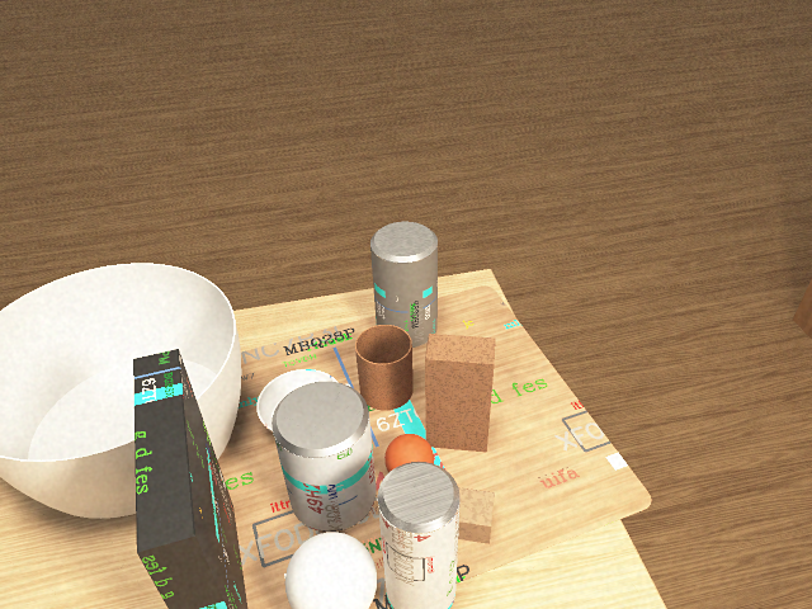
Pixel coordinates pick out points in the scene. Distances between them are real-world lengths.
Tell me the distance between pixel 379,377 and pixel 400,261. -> around 110 millimeters
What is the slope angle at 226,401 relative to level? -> around 83°
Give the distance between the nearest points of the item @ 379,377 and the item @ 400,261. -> around 30 millimeters
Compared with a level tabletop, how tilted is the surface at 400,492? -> around 0°
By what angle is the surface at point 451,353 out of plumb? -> around 89°
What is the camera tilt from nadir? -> around 49°
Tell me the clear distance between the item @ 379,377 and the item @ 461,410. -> around 32 millimeters
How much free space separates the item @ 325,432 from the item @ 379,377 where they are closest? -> around 64 millimeters
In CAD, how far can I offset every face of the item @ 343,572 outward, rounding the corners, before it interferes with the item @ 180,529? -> around 31 millimeters
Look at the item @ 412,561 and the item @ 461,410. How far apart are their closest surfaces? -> around 108 millimeters
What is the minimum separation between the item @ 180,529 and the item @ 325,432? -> around 47 millimeters
